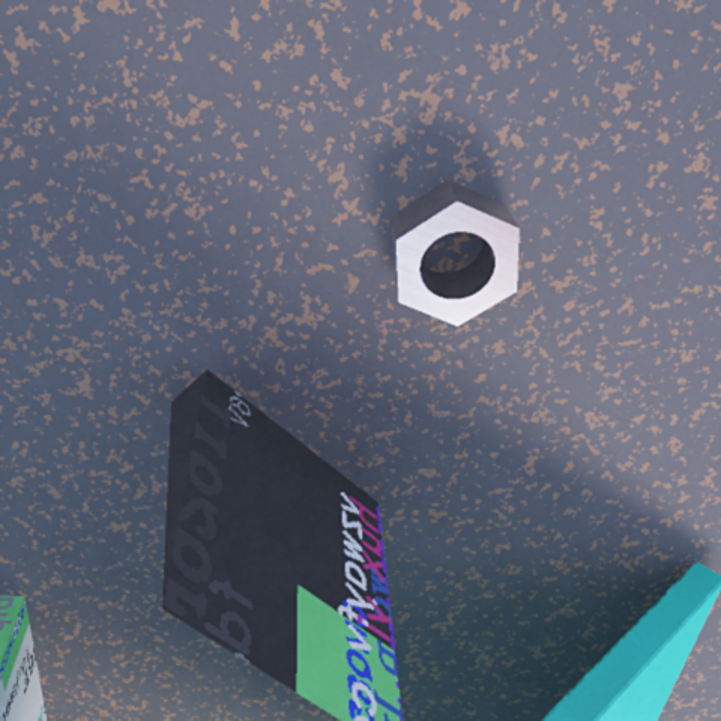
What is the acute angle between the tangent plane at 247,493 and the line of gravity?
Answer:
0°
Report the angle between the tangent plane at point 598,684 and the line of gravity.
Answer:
0°
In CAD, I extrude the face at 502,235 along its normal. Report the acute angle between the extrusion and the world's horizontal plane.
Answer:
90°
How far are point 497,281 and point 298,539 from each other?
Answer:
5.5 centimetres
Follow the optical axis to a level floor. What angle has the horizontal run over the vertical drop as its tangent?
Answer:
33°
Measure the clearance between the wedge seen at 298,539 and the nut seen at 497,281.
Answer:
3.8 centimetres
